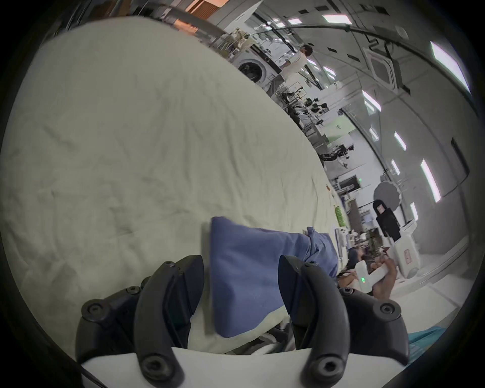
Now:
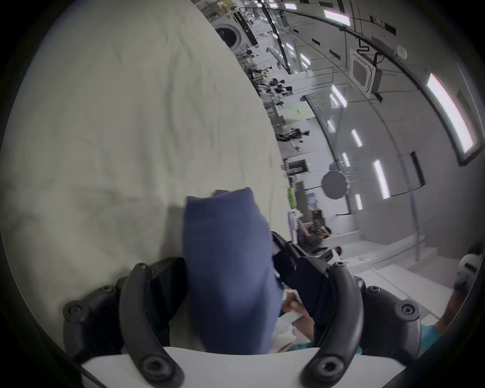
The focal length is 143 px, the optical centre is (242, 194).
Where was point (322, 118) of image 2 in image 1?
[363, 128]
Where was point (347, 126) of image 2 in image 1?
[388, 130]
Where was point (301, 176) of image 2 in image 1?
[354, 194]
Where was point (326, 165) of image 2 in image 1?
[378, 177]
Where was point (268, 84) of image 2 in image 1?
[304, 105]
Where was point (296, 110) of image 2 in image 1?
[336, 125]
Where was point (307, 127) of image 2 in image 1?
[351, 141]
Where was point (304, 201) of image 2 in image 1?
[359, 220]
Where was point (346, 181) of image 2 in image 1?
[398, 191]
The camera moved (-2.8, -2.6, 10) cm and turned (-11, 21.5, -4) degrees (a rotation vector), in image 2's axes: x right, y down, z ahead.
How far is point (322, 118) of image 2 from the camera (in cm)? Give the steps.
Same point in image 1: (363, 128)
Lens distortion: too large to triangulate
Estimated depth ≈ 908.5 cm
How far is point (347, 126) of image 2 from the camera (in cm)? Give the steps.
Same point in image 1: (388, 130)
Lens distortion: too large to triangulate
Estimated depth ≈ 684.9 cm
